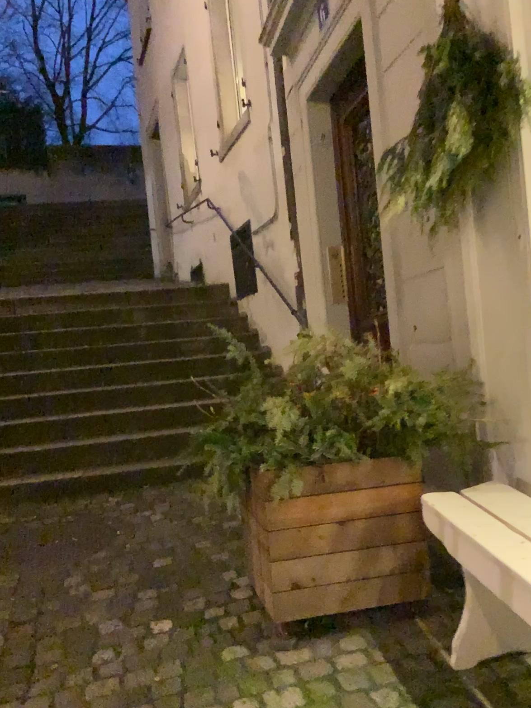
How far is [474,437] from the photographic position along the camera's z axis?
7.91 ft

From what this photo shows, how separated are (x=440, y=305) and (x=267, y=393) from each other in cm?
74

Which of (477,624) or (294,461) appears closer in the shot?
(477,624)

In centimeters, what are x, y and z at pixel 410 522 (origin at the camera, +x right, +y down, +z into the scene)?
(47, 54, 232)

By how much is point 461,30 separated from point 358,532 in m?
1.55

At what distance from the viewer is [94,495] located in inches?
173

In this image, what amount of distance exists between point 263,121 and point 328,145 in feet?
3.27

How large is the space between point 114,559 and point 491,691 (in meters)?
1.87

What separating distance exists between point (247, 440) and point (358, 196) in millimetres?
1873

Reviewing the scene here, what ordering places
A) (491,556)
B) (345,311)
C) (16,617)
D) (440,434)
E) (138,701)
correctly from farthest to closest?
1. (345,311)
2. (16,617)
3. (440,434)
4. (138,701)
5. (491,556)

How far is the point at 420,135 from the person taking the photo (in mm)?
2117

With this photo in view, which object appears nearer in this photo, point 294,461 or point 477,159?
point 477,159

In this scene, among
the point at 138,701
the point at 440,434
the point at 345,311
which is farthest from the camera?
the point at 345,311

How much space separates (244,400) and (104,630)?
0.96 meters

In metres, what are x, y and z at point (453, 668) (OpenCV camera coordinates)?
(0.54, 0.89, 2.03)

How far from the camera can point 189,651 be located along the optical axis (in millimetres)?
2309

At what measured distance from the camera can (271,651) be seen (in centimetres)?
224

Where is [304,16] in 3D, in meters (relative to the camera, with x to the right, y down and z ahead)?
(0.21, -1.78, 3.86)

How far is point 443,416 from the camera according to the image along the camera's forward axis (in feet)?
7.48

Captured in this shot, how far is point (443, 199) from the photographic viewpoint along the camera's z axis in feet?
7.17

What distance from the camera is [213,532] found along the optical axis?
11.4 ft

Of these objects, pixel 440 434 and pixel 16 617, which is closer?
pixel 440 434

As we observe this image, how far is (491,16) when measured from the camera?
6.84 ft
